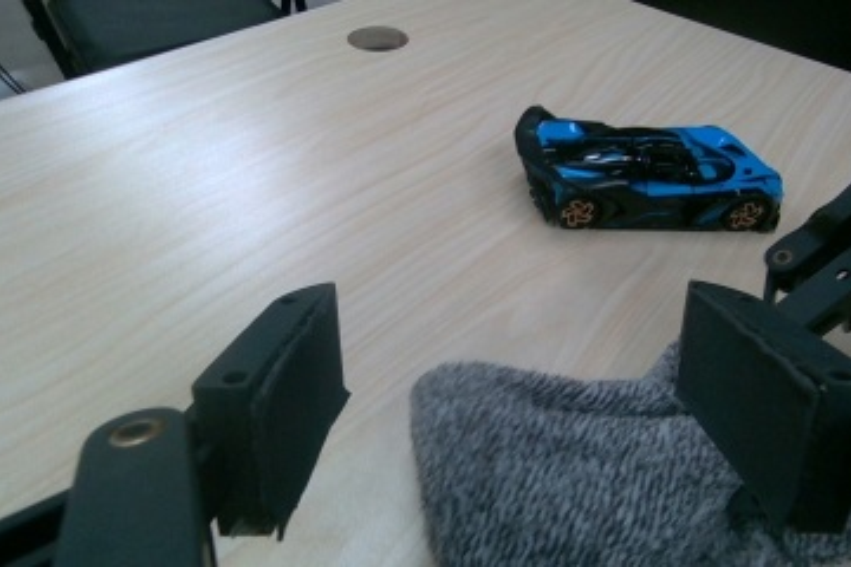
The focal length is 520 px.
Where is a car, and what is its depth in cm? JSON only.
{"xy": [651, 178], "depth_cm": 26.1}
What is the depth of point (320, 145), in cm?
31.0
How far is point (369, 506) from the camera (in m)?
0.172
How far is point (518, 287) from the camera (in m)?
0.242
